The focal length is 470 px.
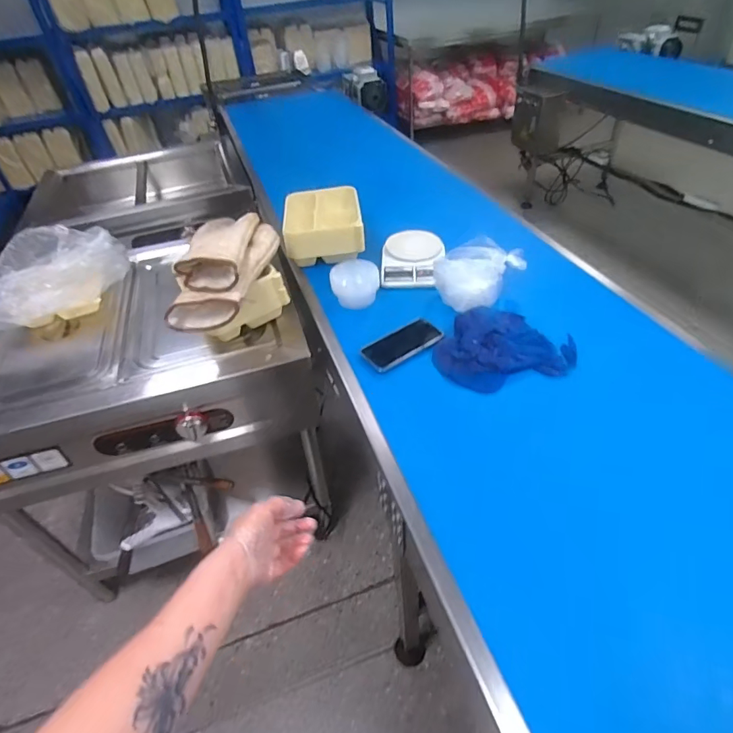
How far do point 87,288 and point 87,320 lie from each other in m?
0.08

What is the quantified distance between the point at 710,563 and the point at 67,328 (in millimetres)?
1318

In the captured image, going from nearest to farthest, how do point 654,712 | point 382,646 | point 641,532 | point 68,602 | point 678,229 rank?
point 654,712 → point 641,532 → point 382,646 → point 68,602 → point 678,229

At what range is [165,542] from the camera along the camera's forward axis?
3.858 ft

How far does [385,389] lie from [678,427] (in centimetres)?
45.7

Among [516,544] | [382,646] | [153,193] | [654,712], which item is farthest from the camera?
[153,193]

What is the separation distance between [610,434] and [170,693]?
2.164ft

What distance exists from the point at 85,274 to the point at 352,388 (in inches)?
30.62

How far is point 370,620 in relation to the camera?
4.111ft

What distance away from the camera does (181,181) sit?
2.20 meters

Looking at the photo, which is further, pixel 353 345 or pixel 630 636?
pixel 353 345

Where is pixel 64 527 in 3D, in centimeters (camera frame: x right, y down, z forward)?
(-104.4, 55.6, 162.3)

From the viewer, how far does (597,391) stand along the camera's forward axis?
0.78m

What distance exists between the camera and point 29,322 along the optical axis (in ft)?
3.46

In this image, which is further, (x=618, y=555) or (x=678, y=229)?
(x=678, y=229)

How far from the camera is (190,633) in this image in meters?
0.36

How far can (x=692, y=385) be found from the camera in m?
0.75

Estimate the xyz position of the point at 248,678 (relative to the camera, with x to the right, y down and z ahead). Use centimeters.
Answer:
(-30.1, 79.4, 119.2)

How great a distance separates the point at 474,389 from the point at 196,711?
1058 millimetres

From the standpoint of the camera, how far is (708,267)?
223.4 cm

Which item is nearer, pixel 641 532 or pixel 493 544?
pixel 641 532

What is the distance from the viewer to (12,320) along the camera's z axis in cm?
105.3

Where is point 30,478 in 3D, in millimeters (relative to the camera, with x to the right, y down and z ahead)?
(-700, 233, 976)
